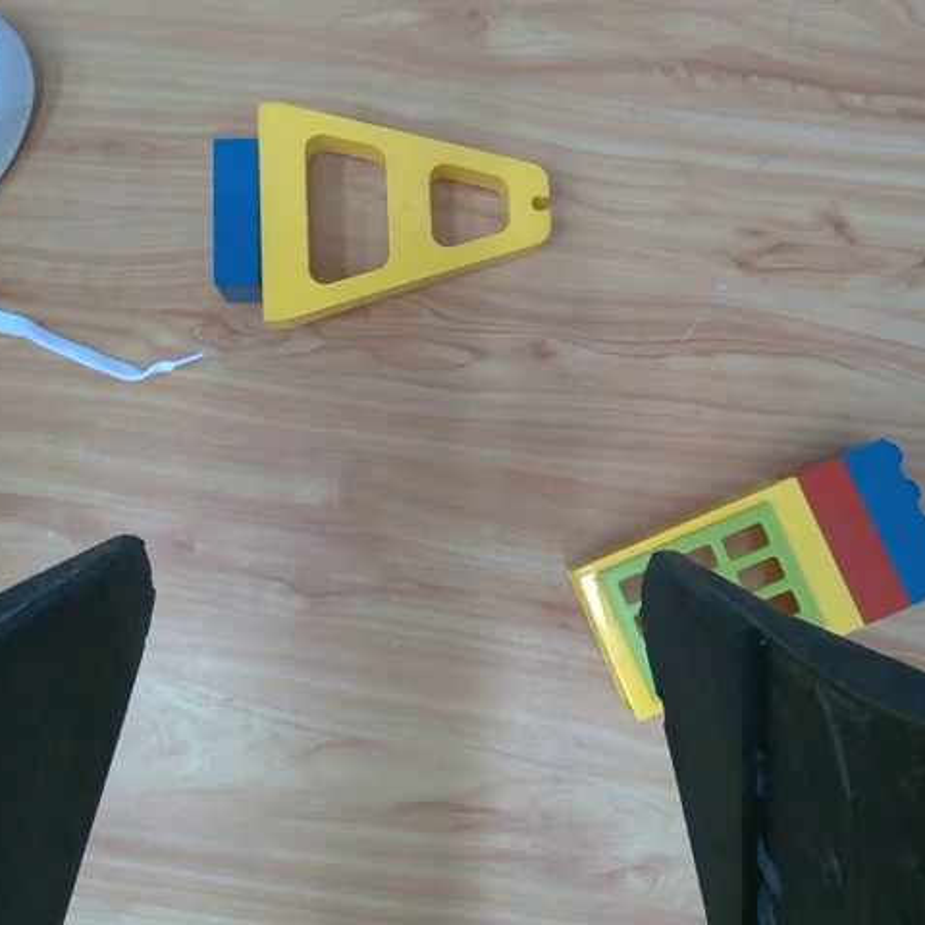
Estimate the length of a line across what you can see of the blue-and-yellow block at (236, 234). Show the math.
Physical size ≈ 6.9 cm
Endpoints: (235, 139), (238, 301)
Apparent size = √((238 − 235)² + (301 − 139)²) = 162 px
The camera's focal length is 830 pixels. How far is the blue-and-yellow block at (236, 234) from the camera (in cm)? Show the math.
Distance = focal length × physical size ÷ apparent size = 830 × 6.9 ÷ 162 = 35.4 cm
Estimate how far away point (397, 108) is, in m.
0.38
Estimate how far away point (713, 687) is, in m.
0.11
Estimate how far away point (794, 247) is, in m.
0.36
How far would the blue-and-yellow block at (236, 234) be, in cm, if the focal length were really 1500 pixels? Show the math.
Distance = focal length × physical size ÷ apparent size = 1500 × 6.9 ÷ 162 = 63.9 cm
